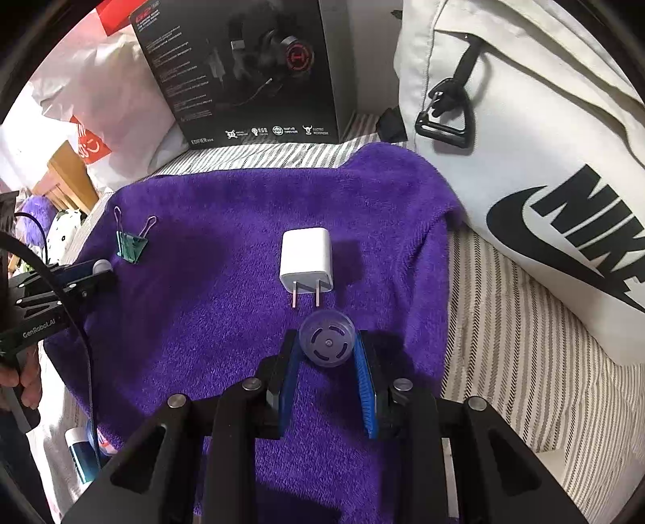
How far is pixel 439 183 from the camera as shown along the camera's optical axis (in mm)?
122

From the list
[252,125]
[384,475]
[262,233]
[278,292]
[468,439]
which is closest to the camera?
[468,439]

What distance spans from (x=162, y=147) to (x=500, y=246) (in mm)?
392

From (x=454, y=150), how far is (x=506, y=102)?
0.148 feet

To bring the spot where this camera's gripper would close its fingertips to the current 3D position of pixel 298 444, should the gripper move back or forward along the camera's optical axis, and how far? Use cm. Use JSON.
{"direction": "back", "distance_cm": 2.4}

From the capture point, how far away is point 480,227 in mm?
134

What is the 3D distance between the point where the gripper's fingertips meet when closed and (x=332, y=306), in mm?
21

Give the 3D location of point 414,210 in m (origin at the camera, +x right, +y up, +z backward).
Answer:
(0.049, 0.036, -0.131)

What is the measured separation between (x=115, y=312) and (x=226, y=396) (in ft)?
0.608

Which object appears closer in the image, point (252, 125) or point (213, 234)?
point (213, 234)

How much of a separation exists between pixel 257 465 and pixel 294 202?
0.166 meters

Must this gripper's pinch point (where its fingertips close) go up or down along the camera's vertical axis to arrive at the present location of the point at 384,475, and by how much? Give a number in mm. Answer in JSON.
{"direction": "down", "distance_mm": 61}

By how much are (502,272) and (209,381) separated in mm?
202

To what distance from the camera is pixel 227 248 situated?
0.565 feet

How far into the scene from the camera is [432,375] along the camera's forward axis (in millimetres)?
87

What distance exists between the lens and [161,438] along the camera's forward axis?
0.047 meters

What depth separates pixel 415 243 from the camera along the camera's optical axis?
0.127 meters

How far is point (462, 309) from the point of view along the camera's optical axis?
0.134 m

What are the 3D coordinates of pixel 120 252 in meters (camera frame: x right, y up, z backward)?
(-0.210, 0.023, -0.185)

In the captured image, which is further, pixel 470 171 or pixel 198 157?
pixel 198 157

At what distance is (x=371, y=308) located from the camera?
0.136 m

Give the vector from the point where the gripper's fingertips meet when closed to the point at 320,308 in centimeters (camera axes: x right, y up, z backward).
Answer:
(-0.5, 1.7, -1.1)

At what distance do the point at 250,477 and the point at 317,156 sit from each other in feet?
0.799

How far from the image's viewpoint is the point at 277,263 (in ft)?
0.522

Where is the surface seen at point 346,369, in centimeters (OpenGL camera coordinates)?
(1.0, -4.9, -12.3)

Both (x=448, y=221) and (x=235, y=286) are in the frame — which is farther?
(x=235, y=286)

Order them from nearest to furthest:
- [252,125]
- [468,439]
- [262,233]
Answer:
1. [468,439]
2. [262,233]
3. [252,125]
